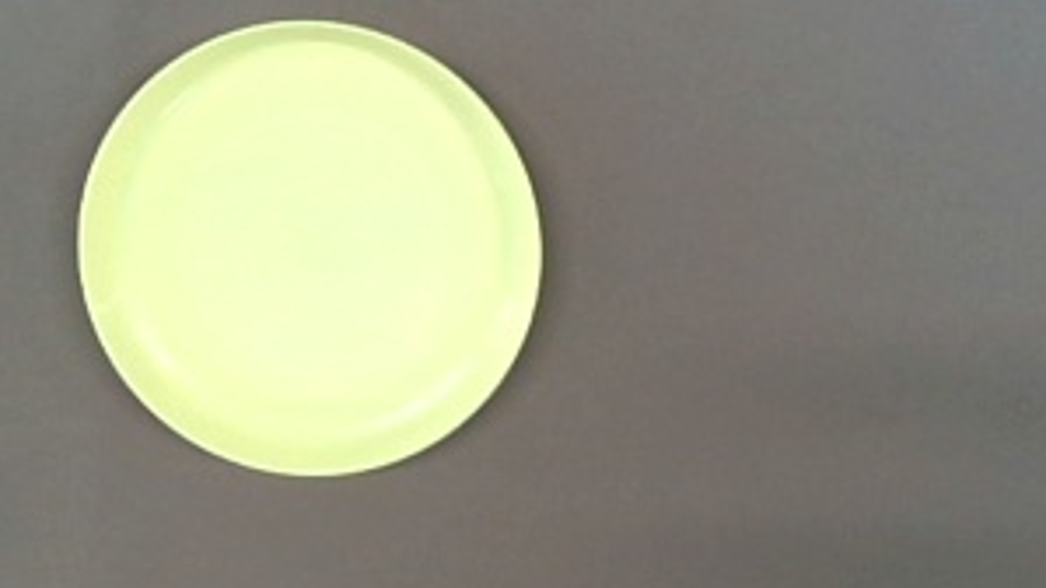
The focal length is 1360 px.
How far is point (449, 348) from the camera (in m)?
0.56
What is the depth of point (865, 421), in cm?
57.6
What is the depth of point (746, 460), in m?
0.58
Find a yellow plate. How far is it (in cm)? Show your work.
Position in the image: (313, 243)
Endpoints: (78, 248), (543, 248)
Apparent size = 543 - 78 = 465 px
True size ≈ 18.8 cm
Distance from the camera = focal length * true size / apparent size = 1360 * 18.8 / 465 = 55.0 cm
